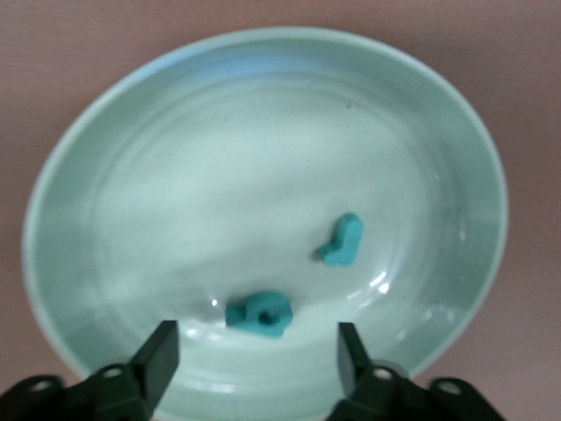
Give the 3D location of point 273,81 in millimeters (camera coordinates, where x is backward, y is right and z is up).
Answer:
(-124, -3, 48)

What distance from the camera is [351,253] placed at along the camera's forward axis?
6.33 inches

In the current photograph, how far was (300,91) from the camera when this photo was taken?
129 mm

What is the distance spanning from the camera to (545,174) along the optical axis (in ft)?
0.55

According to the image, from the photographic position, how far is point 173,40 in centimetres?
12.0

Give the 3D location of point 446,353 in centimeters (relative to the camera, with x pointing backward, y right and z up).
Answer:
(-22.2, 10.8, -9.4)

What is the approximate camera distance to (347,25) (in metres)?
0.13

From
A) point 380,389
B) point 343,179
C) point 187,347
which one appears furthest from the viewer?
point 187,347

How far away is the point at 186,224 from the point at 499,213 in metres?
0.14

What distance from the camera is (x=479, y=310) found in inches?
8.17

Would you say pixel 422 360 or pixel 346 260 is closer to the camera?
pixel 346 260

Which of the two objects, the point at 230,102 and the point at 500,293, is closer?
the point at 230,102

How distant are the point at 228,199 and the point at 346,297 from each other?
8.5 cm

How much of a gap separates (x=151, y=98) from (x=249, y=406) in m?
0.17

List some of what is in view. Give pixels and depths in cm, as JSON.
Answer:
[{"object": "pale green plate", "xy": [96, 141], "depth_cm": 11.3}]

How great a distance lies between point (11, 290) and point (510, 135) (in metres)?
0.24

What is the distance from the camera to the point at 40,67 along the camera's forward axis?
0.12m

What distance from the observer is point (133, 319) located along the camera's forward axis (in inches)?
6.45
